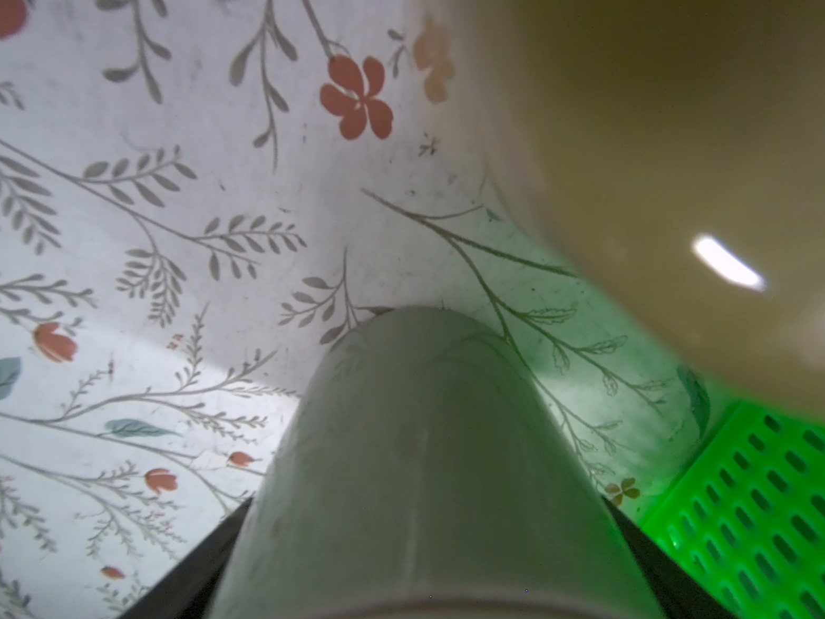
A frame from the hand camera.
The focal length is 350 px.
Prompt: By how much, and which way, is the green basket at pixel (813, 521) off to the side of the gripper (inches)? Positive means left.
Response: -3.8

